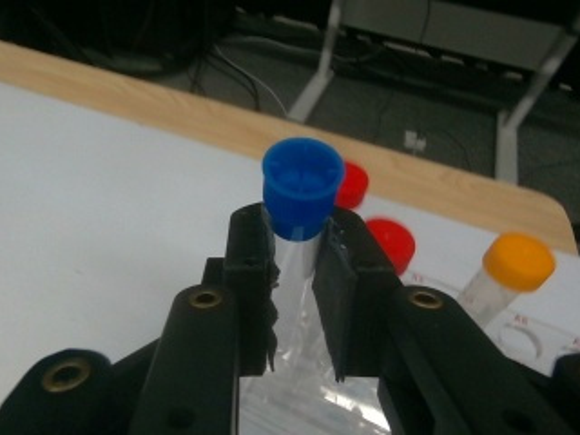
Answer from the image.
Q1. Which piece, right or left, would the orange-capped tube at pixel (515, 263) land in if the picture were sliced top to bottom at a point between the orange-capped tube at pixel (515, 263) and the blue cap at pixel (303, 185)?
A1. right

Q2. Suppose a bug flipped the camera feed horizontally. Would the blue cap at pixel (303, 185) then show up to the right or left of the orange-capped tube at pixel (515, 263)?
A2. right

Q3. To crop the blue cap at pixel (303, 185) out of the photo while keeping the orange-capped tube at pixel (515, 263), which edge should you trim from: bottom or top?
A3. top

Q4. Comparing closeness to the camera, which of these claims is a mistake: the blue cap at pixel (303, 185) is nearer or the orange-capped tube at pixel (515, 263) is nearer?
A4. the orange-capped tube is nearer

